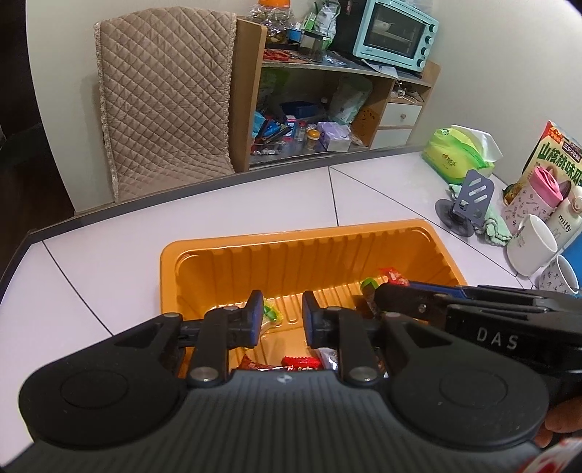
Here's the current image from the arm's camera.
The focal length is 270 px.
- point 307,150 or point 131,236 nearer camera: point 131,236
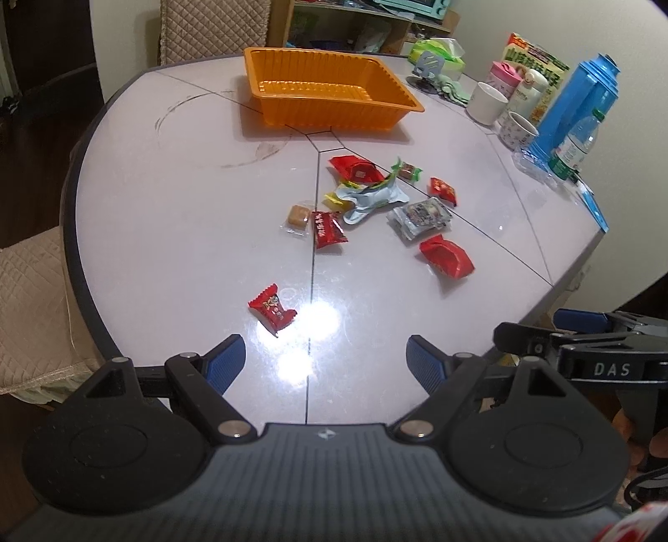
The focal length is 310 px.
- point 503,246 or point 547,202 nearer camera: point 503,246
